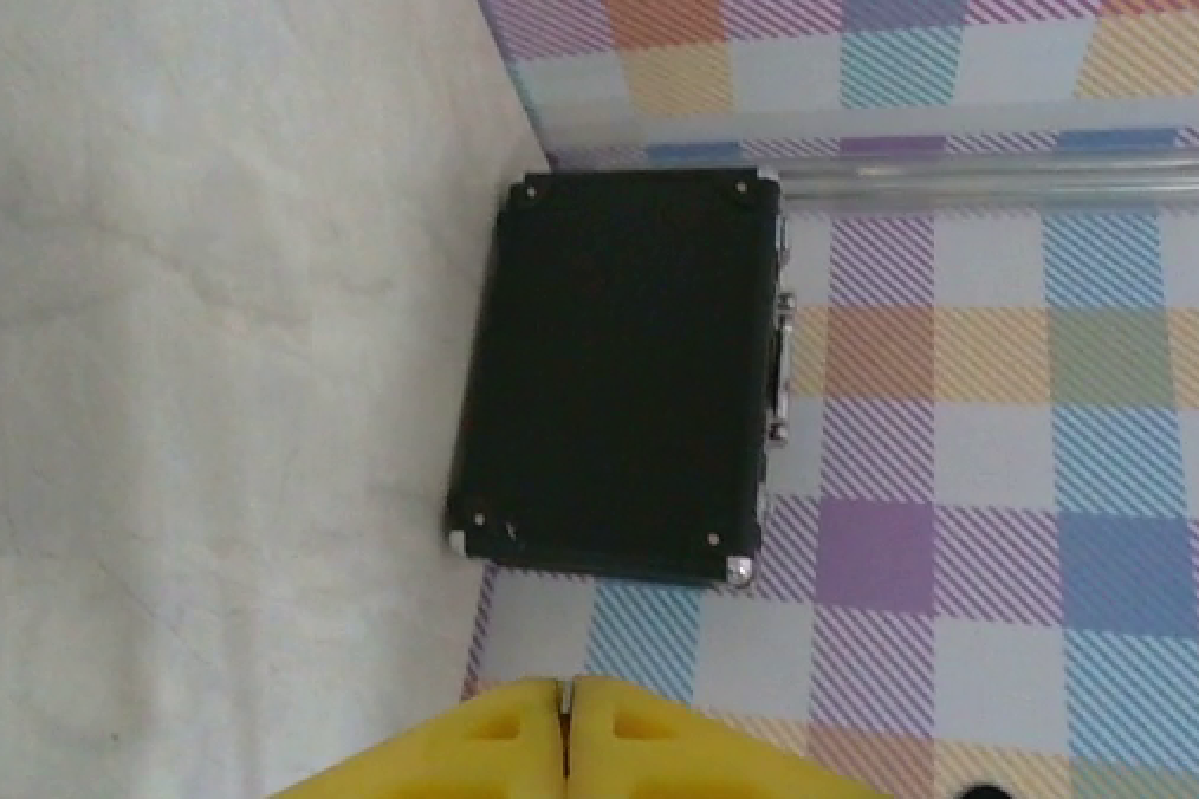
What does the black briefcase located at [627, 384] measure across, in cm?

22.4 cm

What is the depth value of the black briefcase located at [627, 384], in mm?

640 mm

